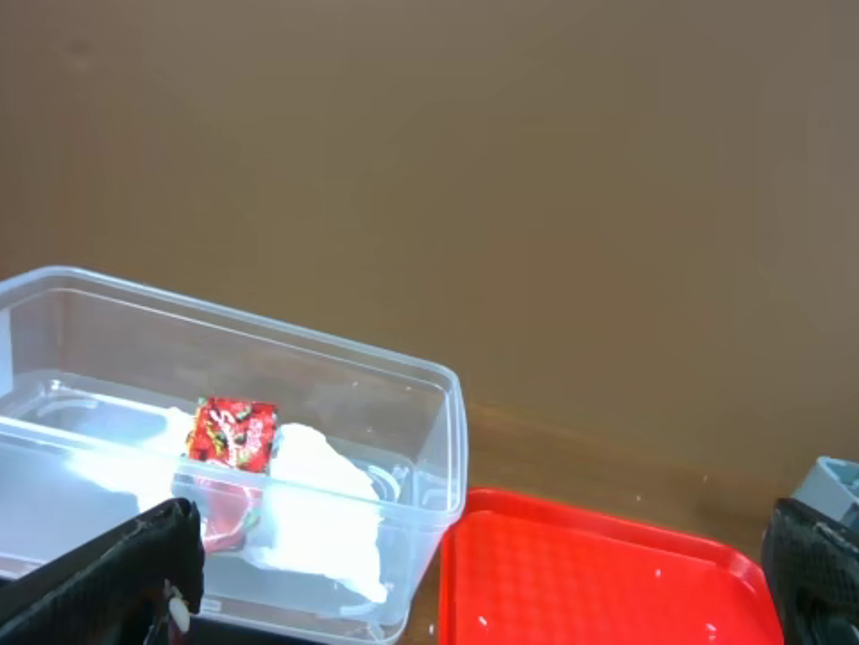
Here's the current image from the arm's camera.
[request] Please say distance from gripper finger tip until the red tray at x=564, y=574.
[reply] 386 millimetres
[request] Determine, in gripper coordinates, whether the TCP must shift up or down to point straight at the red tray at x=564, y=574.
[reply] down
